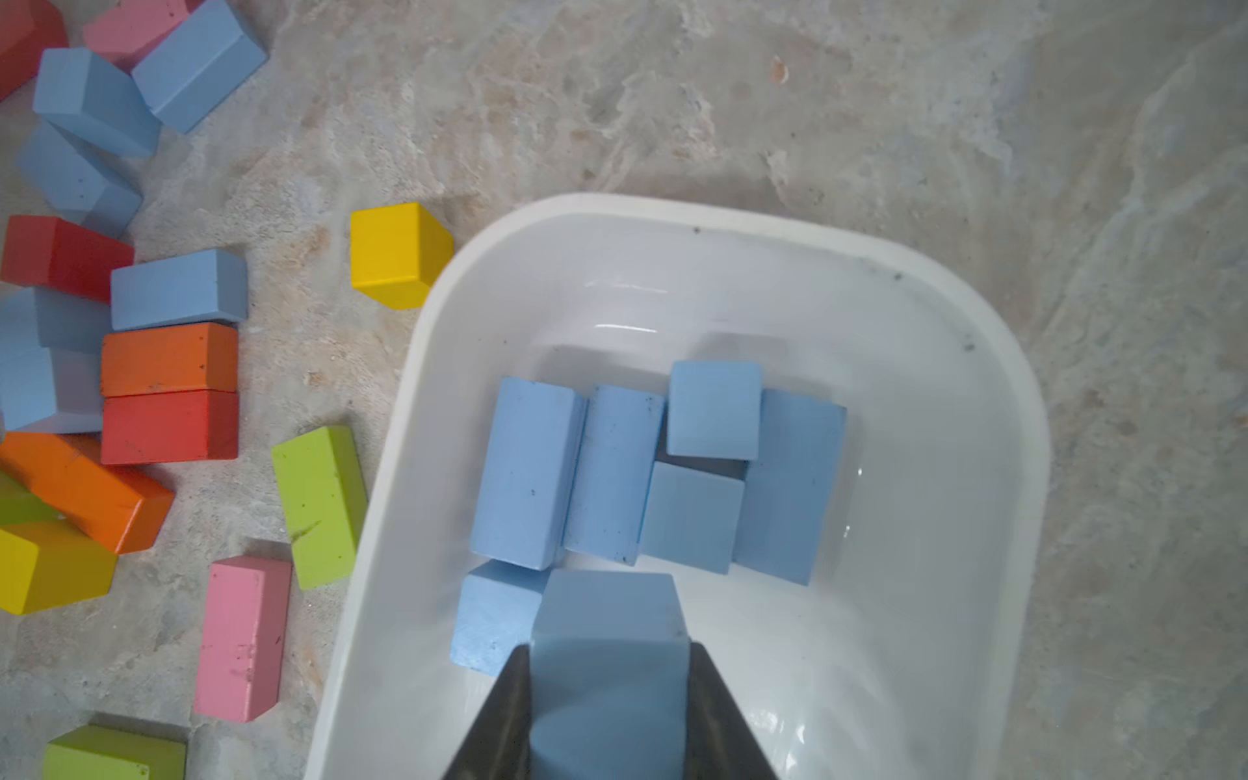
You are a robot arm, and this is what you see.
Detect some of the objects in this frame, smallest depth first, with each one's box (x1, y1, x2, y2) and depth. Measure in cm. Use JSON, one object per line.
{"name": "yellow block", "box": [350, 203, 454, 309], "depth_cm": 17.6}
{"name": "pink block", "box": [193, 556, 292, 722], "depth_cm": 19.1}
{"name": "green block", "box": [272, 426, 367, 590], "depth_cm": 19.1}
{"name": "red block", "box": [101, 391, 239, 465], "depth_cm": 20.3}
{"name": "orange block", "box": [101, 322, 238, 398], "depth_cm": 20.5}

